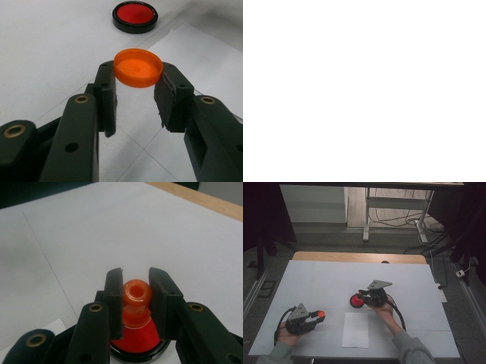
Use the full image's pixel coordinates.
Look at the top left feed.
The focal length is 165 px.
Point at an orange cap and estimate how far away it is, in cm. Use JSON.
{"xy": [138, 68], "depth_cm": 10.8}
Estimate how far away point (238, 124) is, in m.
0.064
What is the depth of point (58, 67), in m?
0.196
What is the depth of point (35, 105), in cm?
16.6
